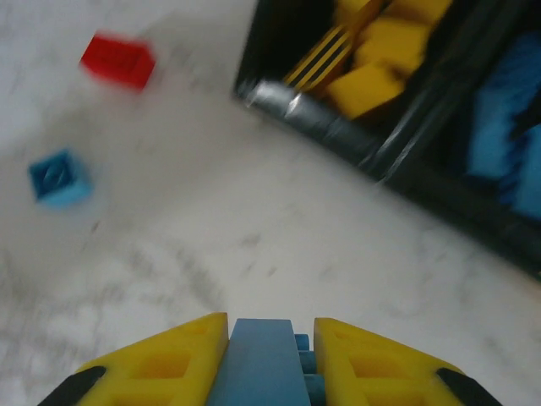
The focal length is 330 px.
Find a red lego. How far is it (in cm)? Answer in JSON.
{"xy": [124, 63], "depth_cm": 26.0}
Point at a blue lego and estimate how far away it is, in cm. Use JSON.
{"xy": [61, 182], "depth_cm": 23.4}
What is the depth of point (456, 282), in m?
0.222
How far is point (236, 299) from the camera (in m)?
0.225
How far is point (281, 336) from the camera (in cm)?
8.9
